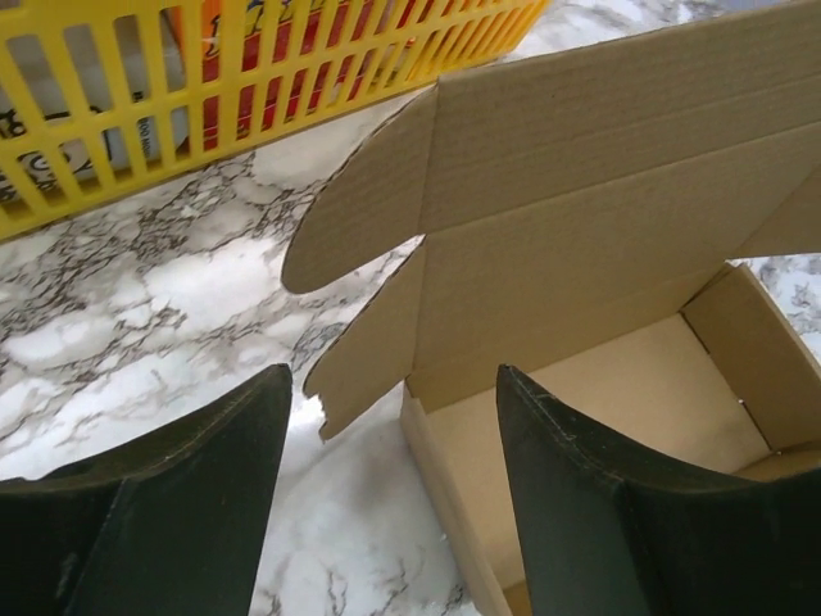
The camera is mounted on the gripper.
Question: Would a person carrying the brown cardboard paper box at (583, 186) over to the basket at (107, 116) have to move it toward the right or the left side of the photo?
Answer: left

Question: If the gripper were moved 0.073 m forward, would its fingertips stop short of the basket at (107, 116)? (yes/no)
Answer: yes

